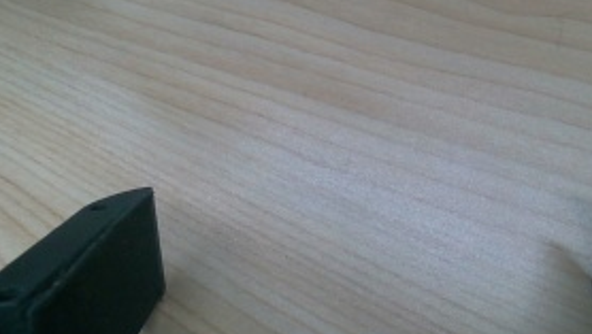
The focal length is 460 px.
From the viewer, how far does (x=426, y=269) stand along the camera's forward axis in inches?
5.30

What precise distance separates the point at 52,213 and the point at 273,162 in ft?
0.24

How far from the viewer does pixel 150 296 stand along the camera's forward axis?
111 millimetres

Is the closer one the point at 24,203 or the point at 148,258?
the point at 148,258

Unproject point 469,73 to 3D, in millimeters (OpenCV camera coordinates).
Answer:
(66, -36, 171)

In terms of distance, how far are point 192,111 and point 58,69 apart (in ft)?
0.20

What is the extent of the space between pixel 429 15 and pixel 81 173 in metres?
0.14

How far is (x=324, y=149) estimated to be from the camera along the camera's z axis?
158mm

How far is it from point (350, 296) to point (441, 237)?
0.111 feet

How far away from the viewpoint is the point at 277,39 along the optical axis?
0.19 meters

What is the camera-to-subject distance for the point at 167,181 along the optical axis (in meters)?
0.16

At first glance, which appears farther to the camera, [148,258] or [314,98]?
[314,98]

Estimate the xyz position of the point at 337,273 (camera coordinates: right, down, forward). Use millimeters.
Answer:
(12, 31, 136)

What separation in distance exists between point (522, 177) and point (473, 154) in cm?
1.7

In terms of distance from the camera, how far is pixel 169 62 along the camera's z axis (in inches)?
7.27

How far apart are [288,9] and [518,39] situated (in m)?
0.09

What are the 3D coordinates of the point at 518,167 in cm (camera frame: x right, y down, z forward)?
(7.4, 0.0, 14.9)

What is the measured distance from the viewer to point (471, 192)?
0.15 metres

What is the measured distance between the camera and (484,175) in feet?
0.49

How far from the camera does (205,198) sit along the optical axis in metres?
0.15
